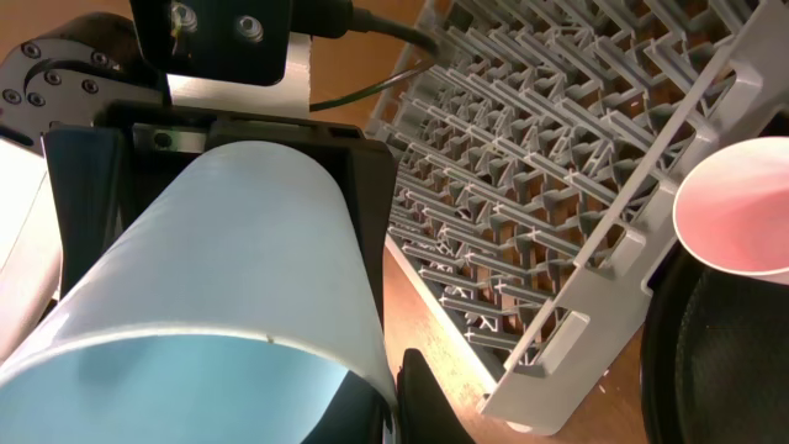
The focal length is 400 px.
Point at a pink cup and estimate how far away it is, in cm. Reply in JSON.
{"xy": [732, 195], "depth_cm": 23.6}
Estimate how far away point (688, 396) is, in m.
0.281
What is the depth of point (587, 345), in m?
0.314
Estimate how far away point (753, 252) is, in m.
0.220
